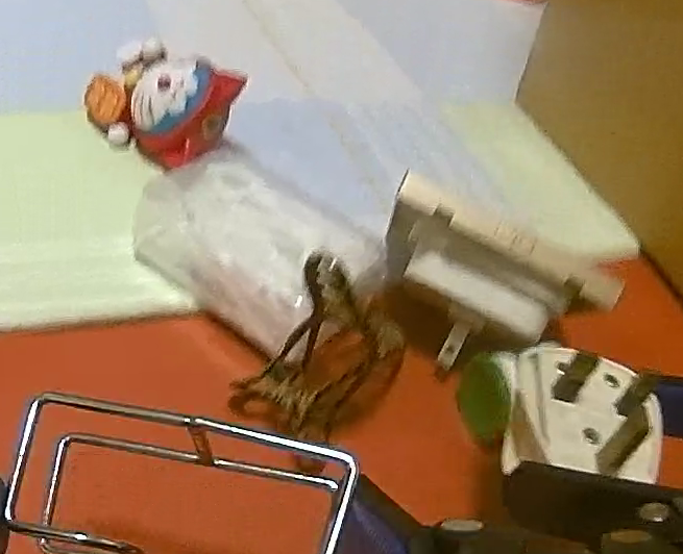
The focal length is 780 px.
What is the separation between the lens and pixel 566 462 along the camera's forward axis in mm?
196

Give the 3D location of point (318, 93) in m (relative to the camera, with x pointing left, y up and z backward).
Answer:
(0.011, 0.104, -0.434)

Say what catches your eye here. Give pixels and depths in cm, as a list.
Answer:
- white adapter (485, 273): 27.3 cm
- small Doraemon figurine (167, 108): 32.5 cm

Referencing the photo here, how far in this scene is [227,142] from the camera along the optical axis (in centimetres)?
37.4

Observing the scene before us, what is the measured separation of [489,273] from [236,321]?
0.09 m

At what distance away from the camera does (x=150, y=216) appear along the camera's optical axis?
0.29 m

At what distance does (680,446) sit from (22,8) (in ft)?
1.42

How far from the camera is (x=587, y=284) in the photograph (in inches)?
10.22

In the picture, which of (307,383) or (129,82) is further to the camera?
(129,82)

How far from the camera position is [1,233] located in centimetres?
29.0

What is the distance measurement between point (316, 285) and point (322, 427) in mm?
68

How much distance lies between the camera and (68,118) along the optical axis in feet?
1.17

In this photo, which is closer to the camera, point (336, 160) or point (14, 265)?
point (14, 265)

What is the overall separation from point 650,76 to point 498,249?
18.7 cm

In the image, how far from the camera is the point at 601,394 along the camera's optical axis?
217mm

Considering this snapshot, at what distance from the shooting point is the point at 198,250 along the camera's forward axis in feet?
0.92

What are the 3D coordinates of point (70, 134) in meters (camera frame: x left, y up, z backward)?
(0.126, 0.068, -0.348)

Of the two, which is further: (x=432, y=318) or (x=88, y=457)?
(x=432, y=318)
